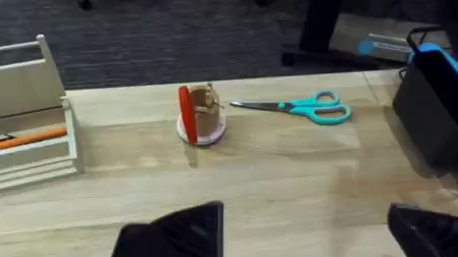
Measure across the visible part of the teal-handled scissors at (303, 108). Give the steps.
True size ≈ 17.2 cm
Edge pixels: (250, 108), (349, 108)
Size in pixels = 349 − 250 = 99 px
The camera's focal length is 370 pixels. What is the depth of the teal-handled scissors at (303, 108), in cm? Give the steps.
Distance from the camera = focal length × true size / size in pixels = 370 × 17.2 / 99 = 64.3 cm
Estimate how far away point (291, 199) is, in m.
0.557
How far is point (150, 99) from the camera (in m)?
0.655
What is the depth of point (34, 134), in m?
0.595
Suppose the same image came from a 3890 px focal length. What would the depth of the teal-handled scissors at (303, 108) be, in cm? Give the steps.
Distance from the camera = focal length × true size / size in pixels = 3890 × 17.2 / 99 = 675.8 cm
